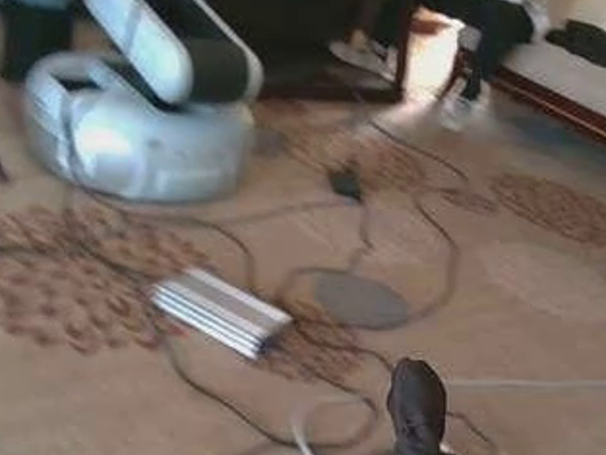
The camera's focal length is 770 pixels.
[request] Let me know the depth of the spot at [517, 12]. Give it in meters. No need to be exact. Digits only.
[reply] 3.2
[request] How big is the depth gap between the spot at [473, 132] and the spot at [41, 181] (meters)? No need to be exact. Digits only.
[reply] 1.4
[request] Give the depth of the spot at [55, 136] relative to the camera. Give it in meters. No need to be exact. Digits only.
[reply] 2.0
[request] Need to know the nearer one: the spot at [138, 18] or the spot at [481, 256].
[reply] spot at [138, 18]
